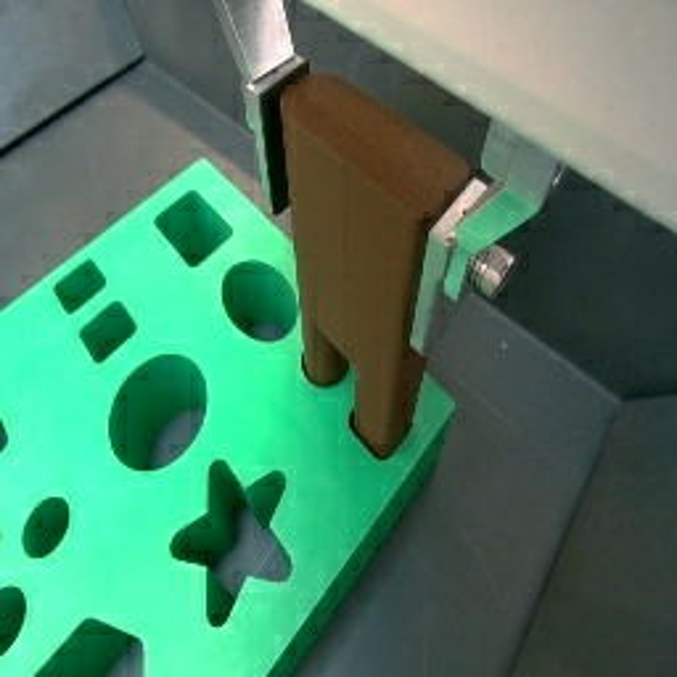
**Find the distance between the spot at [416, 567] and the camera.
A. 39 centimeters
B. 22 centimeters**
B. 22 centimeters

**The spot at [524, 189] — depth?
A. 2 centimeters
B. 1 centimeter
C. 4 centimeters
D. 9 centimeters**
D. 9 centimeters

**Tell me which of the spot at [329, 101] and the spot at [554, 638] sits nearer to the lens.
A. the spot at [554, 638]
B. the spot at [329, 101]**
B. the spot at [329, 101]

